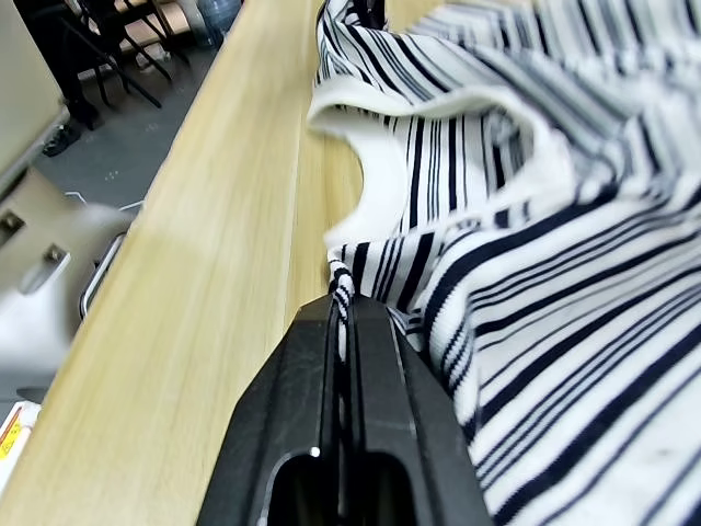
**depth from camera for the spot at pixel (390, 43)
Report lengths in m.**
0.186 m

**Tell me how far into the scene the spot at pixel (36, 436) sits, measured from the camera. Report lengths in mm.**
126 mm

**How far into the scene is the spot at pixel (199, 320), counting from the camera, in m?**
0.144 m

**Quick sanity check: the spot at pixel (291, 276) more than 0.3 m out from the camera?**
no

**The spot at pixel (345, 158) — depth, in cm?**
18.1 cm

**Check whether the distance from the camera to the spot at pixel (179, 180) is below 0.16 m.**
no

